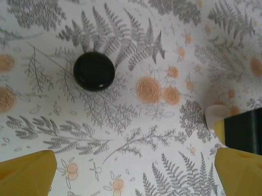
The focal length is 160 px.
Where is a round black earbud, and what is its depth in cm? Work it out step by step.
Position in the image: (93, 71)
Endpoints: (73, 71), (114, 71)
Size in the image = 114 - 73 = 41 px
True size ~ 4.9 cm
Depth = focal length * true size / size in the image = 160 * 4.9 / 41 = 19.1 cm
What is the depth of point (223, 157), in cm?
8.1
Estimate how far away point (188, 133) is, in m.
0.25
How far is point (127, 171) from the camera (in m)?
0.20
